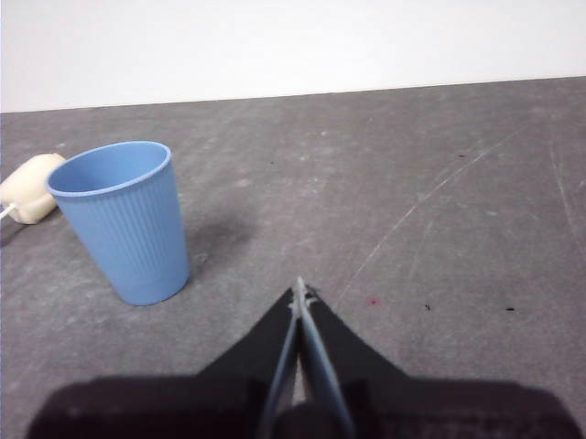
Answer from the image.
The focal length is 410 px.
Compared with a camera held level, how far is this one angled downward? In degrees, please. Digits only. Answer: 33
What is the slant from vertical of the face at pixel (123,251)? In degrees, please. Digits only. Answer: 8
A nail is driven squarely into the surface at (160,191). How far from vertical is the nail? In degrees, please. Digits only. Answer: 81
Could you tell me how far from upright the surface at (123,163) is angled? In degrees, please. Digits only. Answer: 9
